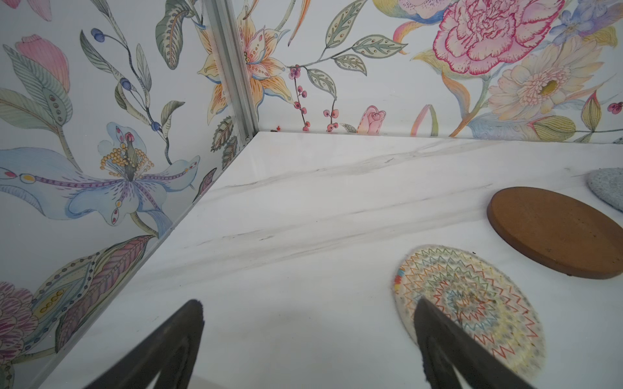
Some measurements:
Query: Work out how far left or right the plain dark brown disc coaster at (556, 230) is from the claw.
a) left 249 mm
b) right 249 mm
Result: b)
Query: How far is the tan flower-shaped coaster at (444, 274) laterally from where the fingertips are?
a) left 125 mm
b) right 125 mm
Result: b)
Query: What depth would a depth sensor at the camera report for the plain dark brown disc coaster at (556, 230)?
a) 219 mm
b) 452 mm
Result: a)
Query: How far past the fingertips, in the pointing direction, is the tan flower-shaped coaster at (444, 274)?
a) 17 mm
b) 83 mm
c) 38 mm
Result: b)
